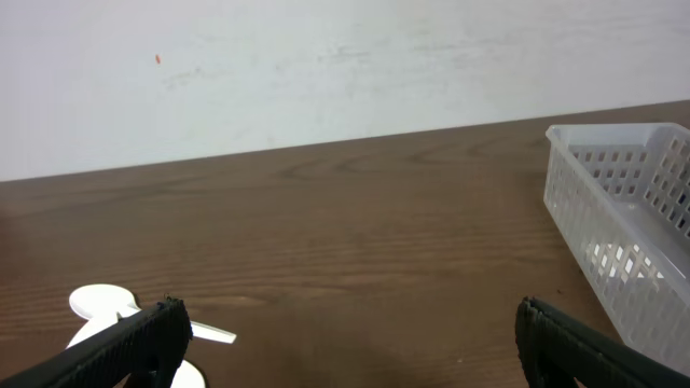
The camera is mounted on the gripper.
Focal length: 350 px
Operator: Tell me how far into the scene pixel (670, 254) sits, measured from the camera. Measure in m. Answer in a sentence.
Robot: From where the picture was taken, pixel (670, 254) is about 0.326 m away.
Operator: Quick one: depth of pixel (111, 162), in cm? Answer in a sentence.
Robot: Pixel (111, 162) lies at roughly 58.9 cm from the camera.
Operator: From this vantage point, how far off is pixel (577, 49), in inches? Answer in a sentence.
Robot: The z-distance from the camera to pixel (577, 49) is 22.9 in.
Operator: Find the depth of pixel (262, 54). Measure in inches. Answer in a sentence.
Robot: Along the camera's viewing axis, pixel (262, 54) is 20.8 in out.
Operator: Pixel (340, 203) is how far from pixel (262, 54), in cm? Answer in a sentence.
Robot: The distance of pixel (262, 54) from pixel (340, 203) is about 26.5 cm.
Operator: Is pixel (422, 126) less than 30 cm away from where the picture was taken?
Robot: No
